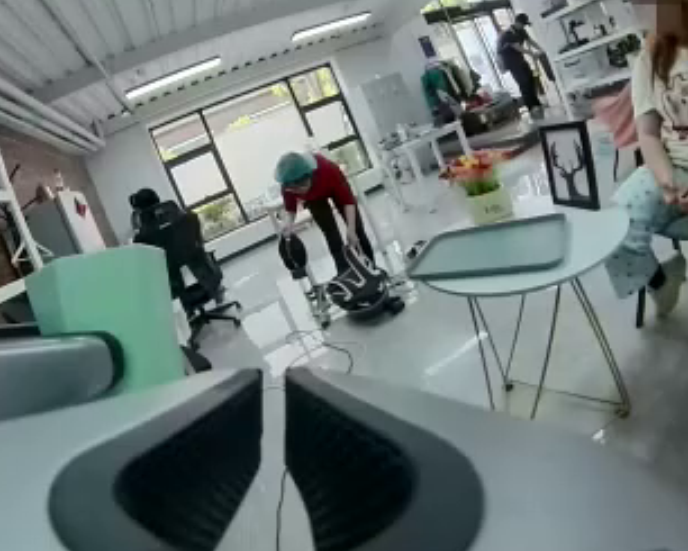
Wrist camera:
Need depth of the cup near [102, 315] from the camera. The cup near [102, 315] sits about 0.125 m away.
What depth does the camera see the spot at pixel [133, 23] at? I'd say 2.132 m.
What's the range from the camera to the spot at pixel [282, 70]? Somewhere near 4.049 m.
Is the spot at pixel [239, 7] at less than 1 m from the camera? No.
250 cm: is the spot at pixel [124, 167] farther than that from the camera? Yes.
